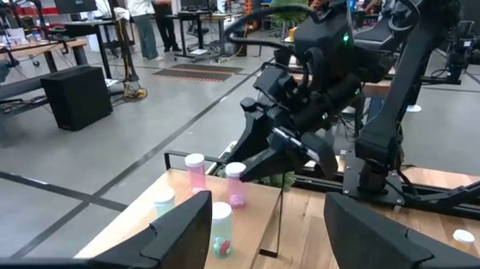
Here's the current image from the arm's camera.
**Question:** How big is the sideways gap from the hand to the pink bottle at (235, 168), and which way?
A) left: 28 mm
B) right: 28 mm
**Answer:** A

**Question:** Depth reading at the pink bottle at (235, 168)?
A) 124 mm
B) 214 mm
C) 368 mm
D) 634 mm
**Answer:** C

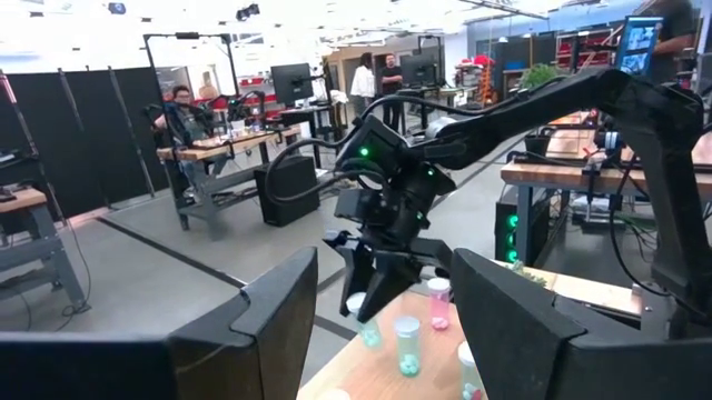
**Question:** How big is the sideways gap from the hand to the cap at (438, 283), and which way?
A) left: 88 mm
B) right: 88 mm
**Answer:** B

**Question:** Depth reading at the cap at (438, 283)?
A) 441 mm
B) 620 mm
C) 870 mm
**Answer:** A

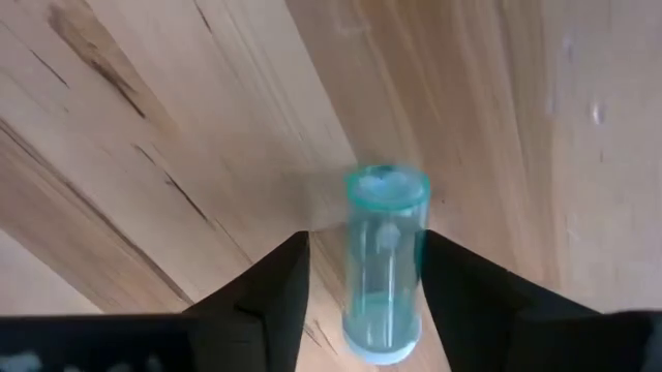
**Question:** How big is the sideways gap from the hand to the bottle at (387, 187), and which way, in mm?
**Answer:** right: 4 mm

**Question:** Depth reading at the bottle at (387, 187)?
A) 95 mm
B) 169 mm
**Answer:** A

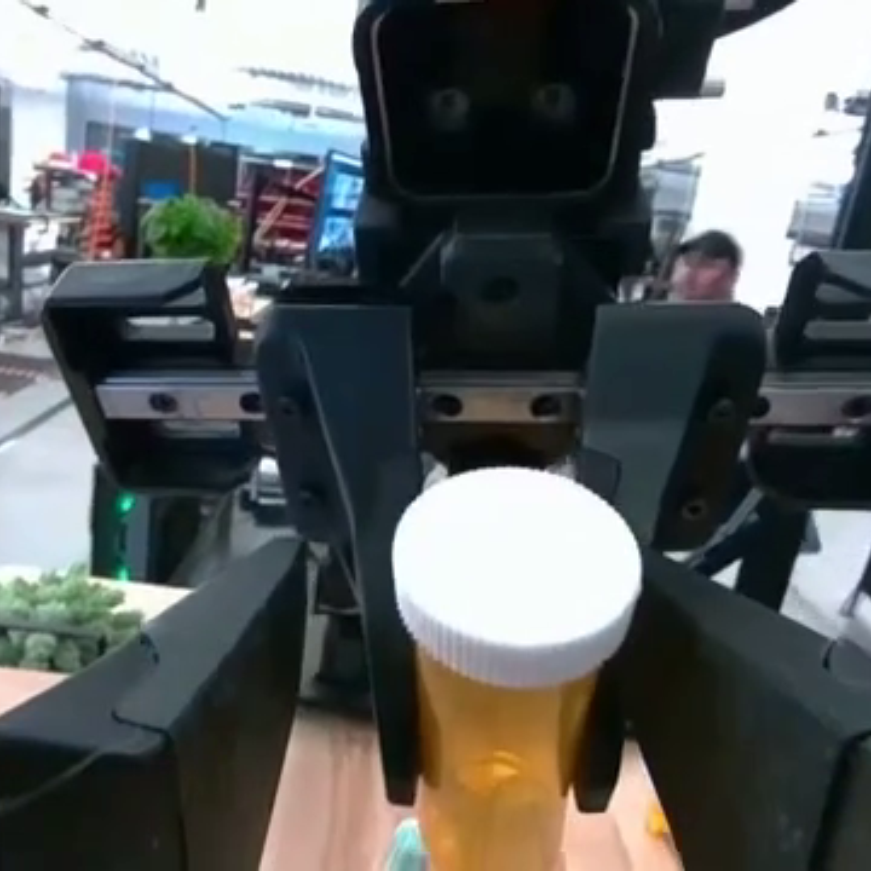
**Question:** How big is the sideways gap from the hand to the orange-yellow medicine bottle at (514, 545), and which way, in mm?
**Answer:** right: 3 mm

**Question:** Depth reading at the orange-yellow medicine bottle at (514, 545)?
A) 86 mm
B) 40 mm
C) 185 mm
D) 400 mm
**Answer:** A

